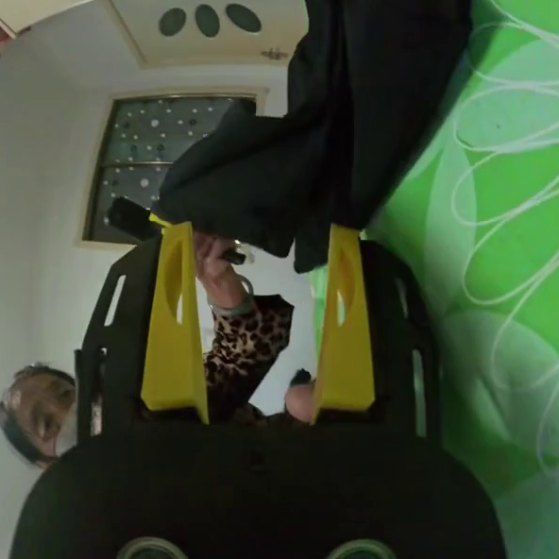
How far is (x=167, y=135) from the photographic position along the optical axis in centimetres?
198.4

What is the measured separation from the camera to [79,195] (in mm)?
1942

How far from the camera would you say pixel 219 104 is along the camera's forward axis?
197.5cm

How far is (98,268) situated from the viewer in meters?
1.967

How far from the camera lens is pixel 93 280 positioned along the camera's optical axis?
6.452 ft

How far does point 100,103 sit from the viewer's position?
75.21 inches

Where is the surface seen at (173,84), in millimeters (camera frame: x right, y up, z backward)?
(-975, 1795, -1924)

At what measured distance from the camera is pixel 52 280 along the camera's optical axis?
1.942 metres

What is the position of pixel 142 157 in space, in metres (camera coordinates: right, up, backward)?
(-1.210, 1.064, -1.989)

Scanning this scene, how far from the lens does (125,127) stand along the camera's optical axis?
1.959 m

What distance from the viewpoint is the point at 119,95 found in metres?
1.915
